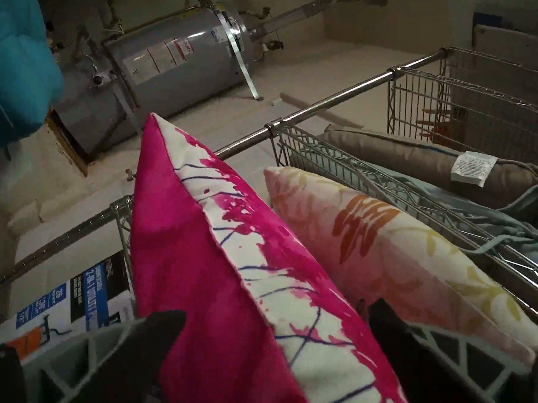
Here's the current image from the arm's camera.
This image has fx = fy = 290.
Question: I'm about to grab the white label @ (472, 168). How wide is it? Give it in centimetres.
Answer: ~5 centimetres.

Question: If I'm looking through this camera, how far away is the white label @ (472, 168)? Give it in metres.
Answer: ~0.40 metres.

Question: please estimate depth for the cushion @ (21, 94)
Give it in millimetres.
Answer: ~308 millimetres.

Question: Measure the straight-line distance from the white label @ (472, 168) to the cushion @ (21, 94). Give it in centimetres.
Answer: ~63 centimetres.

